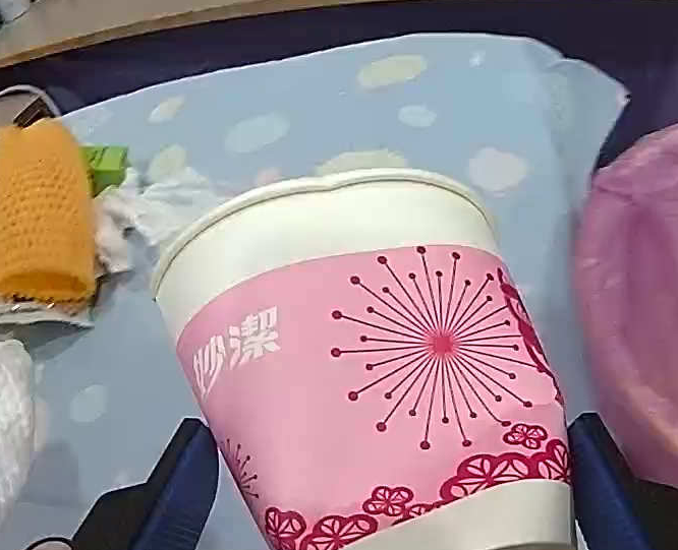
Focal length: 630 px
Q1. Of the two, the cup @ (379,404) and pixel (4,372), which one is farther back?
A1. The farther one is pixel (4,372).

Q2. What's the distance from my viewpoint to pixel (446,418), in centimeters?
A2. I'd say 10.4 cm.

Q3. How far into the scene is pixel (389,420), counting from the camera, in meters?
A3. Maybe 0.103 m.

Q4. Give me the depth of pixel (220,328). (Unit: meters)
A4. 0.117 m.

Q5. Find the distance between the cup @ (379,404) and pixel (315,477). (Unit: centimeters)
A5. It comes to 1.7 cm.

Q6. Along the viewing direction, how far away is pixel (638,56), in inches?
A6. It's roughly 21.8 in from the lens.

